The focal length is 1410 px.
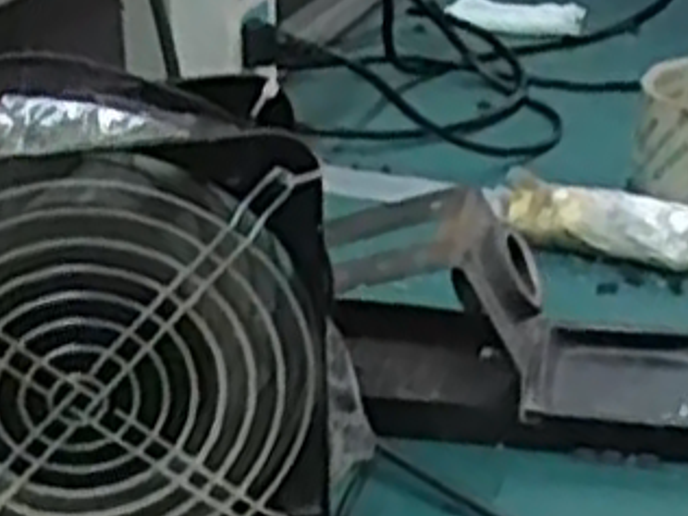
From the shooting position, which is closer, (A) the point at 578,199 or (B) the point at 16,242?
(B) the point at 16,242

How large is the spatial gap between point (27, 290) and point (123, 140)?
0.05 metres

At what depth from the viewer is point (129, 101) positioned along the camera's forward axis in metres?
0.43

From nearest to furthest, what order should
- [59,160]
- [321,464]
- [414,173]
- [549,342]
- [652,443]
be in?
1. [59,160]
2. [321,464]
3. [652,443]
4. [549,342]
5. [414,173]

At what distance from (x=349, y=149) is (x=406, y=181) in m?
0.06

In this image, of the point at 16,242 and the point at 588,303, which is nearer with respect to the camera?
the point at 16,242

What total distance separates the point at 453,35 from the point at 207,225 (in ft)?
1.75

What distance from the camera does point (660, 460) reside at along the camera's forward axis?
1.645ft

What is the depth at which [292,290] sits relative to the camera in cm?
41.6

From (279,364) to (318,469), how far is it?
43 millimetres

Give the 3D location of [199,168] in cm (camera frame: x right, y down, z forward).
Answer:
(-4.1, -2.5, 39.3)

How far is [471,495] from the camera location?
48.1cm

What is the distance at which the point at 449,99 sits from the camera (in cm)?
83.4

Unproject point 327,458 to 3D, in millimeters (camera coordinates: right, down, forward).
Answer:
(-5, 64, 448)

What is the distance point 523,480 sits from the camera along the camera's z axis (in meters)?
0.49

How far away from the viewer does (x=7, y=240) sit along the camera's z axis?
38.6cm

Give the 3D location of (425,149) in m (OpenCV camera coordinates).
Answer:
(0.043, -0.057, 0.743)

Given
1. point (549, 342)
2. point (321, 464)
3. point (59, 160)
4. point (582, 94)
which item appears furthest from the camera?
point (582, 94)

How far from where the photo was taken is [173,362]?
0.41 metres

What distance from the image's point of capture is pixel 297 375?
0.43 m

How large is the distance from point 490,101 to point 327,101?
12.3cm

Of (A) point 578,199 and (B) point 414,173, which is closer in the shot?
(A) point 578,199

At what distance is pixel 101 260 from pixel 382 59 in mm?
477
